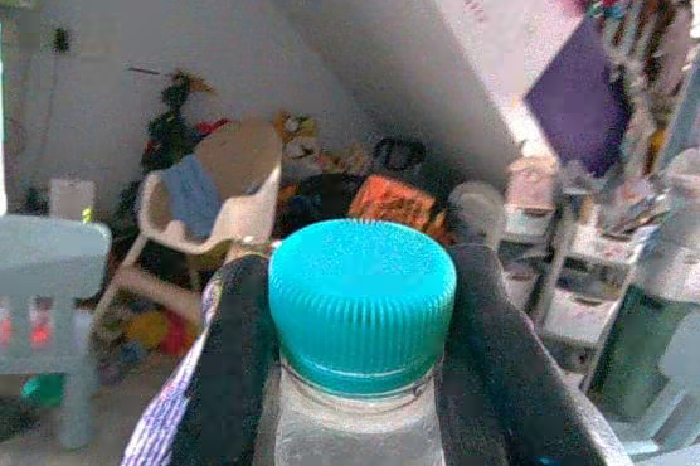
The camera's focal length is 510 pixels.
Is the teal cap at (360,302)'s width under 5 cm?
yep
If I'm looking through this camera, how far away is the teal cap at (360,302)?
7.2 cm
